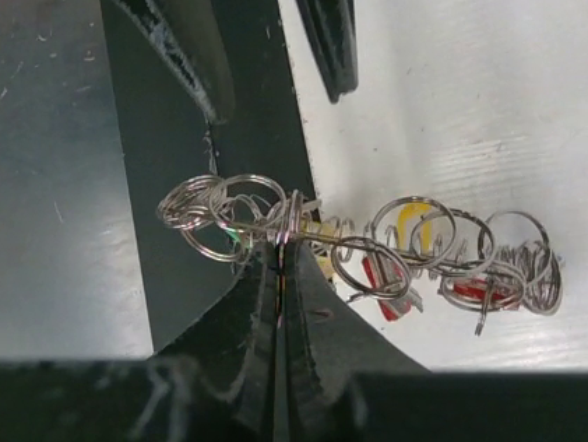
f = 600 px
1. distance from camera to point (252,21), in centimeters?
37.8
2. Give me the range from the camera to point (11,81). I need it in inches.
17.2
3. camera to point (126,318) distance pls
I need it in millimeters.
409
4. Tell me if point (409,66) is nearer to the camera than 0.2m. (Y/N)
N.
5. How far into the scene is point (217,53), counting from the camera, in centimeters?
15.8
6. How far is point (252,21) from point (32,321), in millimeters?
261
